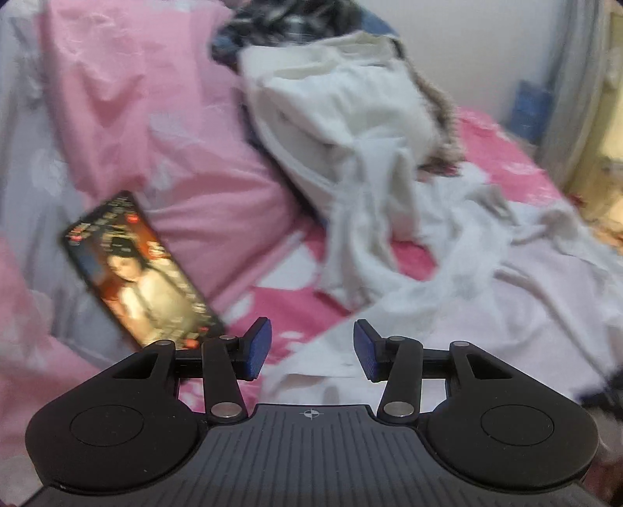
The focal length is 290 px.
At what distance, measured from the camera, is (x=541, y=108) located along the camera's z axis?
3.747ft

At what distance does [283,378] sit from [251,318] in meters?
0.064

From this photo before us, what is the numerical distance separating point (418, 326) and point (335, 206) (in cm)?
13.9

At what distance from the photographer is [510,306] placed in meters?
0.272

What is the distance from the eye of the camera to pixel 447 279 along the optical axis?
27.6cm

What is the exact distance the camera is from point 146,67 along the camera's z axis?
7.61 inches

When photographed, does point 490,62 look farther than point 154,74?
Yes

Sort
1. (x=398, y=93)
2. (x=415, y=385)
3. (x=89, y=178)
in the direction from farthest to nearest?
(x=398, y=93), (x=89, y=178), (x=415, y=385)

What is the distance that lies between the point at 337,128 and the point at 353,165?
4.2 cm

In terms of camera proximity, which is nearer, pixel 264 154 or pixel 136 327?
pixel 136 327

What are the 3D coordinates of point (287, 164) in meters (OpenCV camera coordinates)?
(-0.026, -0.085, 0.266)

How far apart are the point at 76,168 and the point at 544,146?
196.1 centimetres

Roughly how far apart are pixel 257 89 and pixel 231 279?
18.2 cm

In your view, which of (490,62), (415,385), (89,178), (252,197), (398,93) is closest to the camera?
(415,385)

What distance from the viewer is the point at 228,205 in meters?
0.232

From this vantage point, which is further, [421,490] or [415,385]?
[415,385]

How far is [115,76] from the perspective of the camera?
0.189 metres

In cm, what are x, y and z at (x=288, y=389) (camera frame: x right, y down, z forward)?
(-2.0, 10.1, 19.8)

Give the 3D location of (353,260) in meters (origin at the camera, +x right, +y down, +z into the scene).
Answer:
(0.035, 0.006, 0.261)

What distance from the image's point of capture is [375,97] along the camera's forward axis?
0.302 m

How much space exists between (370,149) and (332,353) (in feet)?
0.658

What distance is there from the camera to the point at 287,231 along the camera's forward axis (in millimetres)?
296

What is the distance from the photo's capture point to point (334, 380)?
201 millimetres
